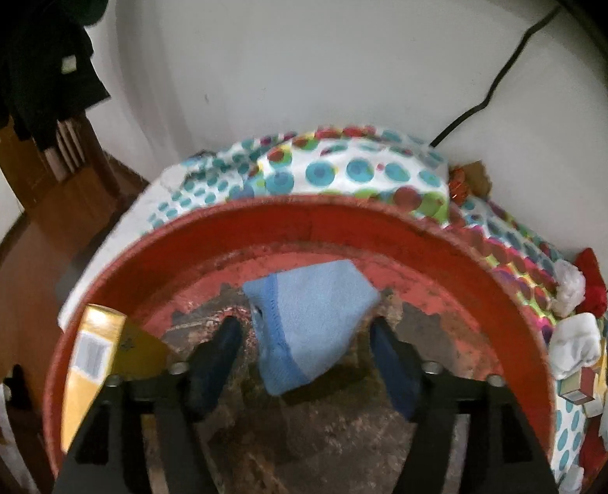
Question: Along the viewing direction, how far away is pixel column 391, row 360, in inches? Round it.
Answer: Approximately 3 inches.

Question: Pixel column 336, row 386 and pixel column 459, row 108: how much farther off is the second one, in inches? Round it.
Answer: Approximately 5 inches.

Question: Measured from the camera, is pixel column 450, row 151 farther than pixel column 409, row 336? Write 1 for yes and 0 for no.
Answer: 1

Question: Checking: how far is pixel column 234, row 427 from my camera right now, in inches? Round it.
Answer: Approximately 4 inches.

